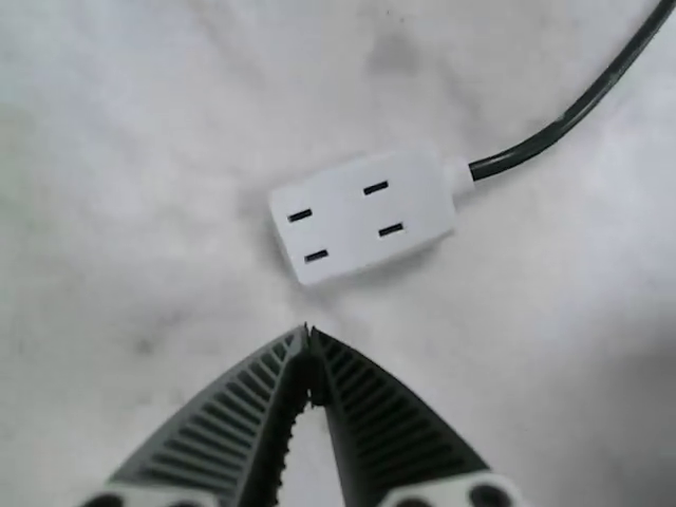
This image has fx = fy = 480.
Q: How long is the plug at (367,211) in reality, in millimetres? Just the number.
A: 55
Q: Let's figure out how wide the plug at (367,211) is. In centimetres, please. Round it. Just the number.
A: 3
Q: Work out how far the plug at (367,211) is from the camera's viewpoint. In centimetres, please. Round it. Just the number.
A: 15
